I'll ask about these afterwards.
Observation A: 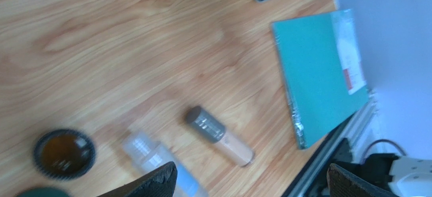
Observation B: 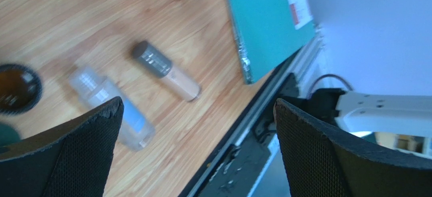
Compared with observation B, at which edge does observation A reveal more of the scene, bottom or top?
top
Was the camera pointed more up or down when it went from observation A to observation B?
down
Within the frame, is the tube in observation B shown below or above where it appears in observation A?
above
